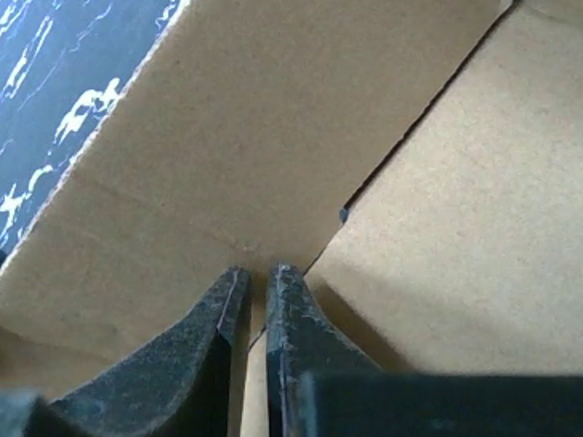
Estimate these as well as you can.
I need to know: is the surface at [109, 220] over 7.6 centimeters from the camera?
(A) No
(B) Yes
-> B
I need to know: is the surface at [431, 120] over 30 centimeters from the camera?
(A) No
(B) Yes
-> A
I need to know: is the surface at [100, 383] over 10 centimeters from the camera?
(A) No
(B) Yes
-> A
I need to know: is the surface at [239, 136] over 30 centimeters from the camera?
(A) No
(B) Yes
-> A
I need to know: is the surface at [32, 77] over 60 centimeters from the camera?
(A) No
(B) Yes
-> A
I need to know: is the surface at [223, 224] over 6 centimeters from the camera?
(A) No
(B) Yes
-> B
